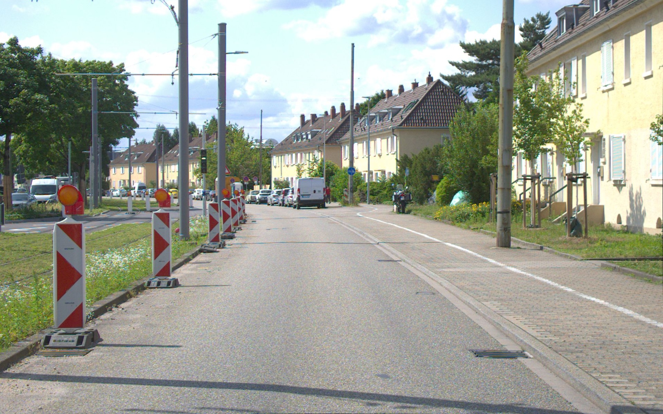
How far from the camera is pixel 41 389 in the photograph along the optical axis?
28.6ft

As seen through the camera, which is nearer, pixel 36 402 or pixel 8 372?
pixel 36 402

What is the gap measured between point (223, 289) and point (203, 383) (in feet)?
27.2

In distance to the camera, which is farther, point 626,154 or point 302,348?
point 626,154

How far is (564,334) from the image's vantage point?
1166cm

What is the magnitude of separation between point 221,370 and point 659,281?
400 inches

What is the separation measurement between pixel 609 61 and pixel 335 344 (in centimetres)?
2883

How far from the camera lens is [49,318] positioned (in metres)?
12.2

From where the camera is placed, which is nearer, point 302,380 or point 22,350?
point 302,380

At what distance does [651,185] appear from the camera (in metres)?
32.9

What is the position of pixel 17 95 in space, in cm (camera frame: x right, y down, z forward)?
(-1724, -592, 6545)

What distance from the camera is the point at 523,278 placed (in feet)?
60.5

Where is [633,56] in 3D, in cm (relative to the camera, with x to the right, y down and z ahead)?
(893, -427, 3475)

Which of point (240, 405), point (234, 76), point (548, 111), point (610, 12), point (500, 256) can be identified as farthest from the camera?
point (234, 76)

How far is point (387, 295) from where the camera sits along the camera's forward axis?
1587cm

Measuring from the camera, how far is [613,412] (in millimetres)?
7969

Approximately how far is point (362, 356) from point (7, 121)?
2494 inches

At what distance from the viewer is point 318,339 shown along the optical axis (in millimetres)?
11190

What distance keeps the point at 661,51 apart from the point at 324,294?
1935 centimetres

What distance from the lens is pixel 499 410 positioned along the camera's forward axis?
802cm

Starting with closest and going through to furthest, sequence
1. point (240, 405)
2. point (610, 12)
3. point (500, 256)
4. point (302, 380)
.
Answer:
1. point (240, 405)
2. point (302, 380)
3. point (500, 256)
4. point (610, 12)

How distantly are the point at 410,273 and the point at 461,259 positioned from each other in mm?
4103

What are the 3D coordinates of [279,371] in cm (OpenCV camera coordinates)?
(-39, 132, 930)
